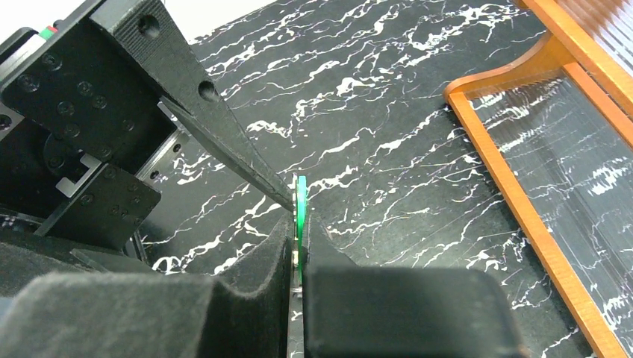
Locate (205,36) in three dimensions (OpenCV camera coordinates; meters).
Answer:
(-0.201, -0.264, 0.580)

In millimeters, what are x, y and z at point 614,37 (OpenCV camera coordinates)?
(277, -135, 298)

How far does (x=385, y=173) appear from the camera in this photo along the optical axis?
41.7 centimetres

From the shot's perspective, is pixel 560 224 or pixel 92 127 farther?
pixel 560 224

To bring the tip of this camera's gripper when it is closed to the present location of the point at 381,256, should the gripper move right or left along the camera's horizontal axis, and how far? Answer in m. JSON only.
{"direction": "right", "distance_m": 0.081}

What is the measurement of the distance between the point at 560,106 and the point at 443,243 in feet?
0.868

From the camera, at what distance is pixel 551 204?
0.376 m

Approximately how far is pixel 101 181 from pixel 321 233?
0.108 meters

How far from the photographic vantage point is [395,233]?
0.379 metres

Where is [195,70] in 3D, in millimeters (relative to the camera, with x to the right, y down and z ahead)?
(-50, -46, 133)

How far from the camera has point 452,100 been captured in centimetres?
43.0

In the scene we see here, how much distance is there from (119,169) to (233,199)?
270 mm

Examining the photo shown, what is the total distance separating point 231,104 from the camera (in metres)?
0.498

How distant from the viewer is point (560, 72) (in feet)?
1.470

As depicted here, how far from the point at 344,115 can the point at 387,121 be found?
61mm

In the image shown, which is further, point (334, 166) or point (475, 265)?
point (334, 166)

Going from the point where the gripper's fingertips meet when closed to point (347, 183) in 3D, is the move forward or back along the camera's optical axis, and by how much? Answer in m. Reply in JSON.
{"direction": "forward", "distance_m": 0.266}

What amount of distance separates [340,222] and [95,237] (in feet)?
0.892

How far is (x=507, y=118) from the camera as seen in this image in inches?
17.16

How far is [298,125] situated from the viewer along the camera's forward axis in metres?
0.466

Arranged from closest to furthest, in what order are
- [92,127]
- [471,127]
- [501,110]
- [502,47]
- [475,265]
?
[92,127] → [475,265] → [471,127] → [501,110] → [502,47]

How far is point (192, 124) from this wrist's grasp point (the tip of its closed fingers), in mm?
65

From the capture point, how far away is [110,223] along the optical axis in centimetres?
16.4

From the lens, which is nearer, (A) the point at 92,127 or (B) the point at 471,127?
(A) the point at 92,127

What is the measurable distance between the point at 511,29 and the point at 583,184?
281mm

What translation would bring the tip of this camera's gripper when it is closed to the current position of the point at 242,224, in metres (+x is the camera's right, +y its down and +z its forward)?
(-0.085, 0.035, 0.255)

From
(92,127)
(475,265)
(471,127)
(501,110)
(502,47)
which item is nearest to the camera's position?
(92,127)
